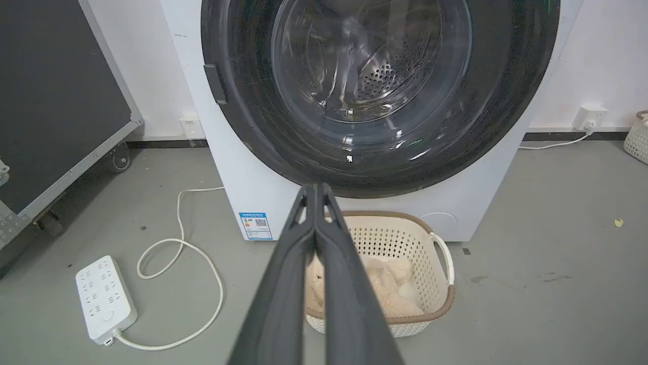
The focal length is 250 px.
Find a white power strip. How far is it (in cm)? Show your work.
Position in the image: (107, 302)
Edge pixels: (83, 310), (128, 292)
Apparent span = √((128 - 83)² + (310 - 292)²) = 48 px
Real span ≈ 10.8 cm
Distance = focal length · real span / apparent span = 250 · 10.8 / 48 = 56.2 cm
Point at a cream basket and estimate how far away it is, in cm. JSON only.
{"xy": [392, 234], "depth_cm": 60.2}
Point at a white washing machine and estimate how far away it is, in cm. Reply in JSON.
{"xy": [367, 95], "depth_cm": 47.2}
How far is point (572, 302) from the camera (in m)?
0.535
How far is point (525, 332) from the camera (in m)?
0.496
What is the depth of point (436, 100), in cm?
43.2
